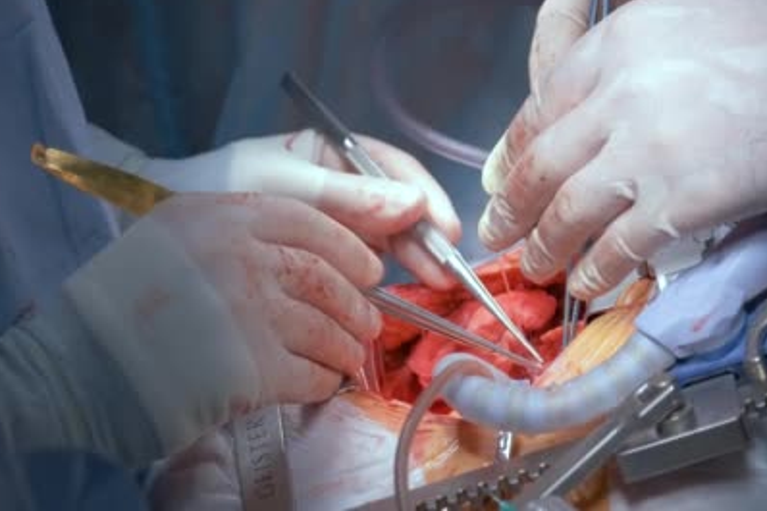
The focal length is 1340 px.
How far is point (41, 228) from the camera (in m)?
0.550
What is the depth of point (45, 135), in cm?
54.1
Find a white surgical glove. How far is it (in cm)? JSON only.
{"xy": [742, 114], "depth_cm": 53.5}
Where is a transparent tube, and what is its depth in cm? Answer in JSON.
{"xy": [559, 396], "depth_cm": 50.5}
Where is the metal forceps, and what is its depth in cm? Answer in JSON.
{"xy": [594, 16], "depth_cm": 63.3}
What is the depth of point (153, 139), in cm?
69.2
